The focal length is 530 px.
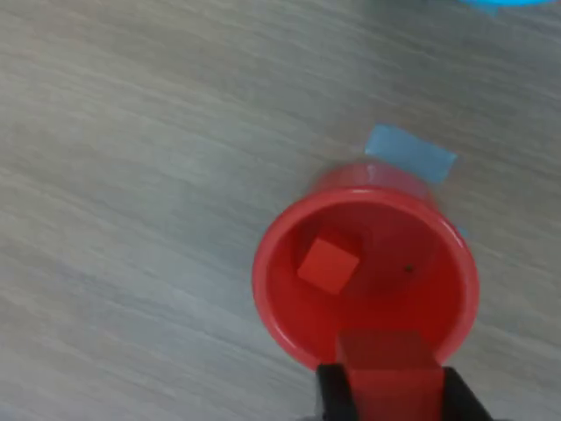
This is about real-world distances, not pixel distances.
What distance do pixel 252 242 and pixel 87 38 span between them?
0.144 m

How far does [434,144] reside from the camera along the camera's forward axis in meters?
0.275

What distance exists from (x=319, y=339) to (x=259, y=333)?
87mm

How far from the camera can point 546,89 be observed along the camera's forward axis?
0.841 ft

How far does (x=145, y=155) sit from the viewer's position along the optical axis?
308 millimetres

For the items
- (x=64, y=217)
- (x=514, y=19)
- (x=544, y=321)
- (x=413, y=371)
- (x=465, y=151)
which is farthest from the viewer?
(x=64, y=217)

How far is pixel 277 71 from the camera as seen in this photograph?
277 millimetres

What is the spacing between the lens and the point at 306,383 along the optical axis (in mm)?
342

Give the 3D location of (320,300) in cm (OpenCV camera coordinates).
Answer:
(2.1, 4.7, 28.2)

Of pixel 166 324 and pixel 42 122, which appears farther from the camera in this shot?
pixel 166 324

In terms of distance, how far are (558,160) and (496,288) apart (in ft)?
0.247

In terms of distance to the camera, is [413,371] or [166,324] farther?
[166,324]

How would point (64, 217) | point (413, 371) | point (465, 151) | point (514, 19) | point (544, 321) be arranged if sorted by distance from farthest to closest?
1. point (64, 217)
2. point (544, 321)
3. point (465, 151)
4. point (514, 19)
5. point (413, 371)

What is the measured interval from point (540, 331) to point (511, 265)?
4.4cm

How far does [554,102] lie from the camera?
257 millimetres

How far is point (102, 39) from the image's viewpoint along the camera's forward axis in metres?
0.290

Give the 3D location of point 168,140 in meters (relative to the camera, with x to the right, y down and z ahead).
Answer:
(-0.062, -0.040, 0.302)

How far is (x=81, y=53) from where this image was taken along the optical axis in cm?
29.5

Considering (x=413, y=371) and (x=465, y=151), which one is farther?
(x=465, y=151)

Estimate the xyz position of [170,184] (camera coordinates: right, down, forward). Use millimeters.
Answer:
(-64, -16, 312)

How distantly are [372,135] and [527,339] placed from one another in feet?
0.474

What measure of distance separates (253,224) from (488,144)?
13.3cm

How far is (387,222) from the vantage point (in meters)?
0.286
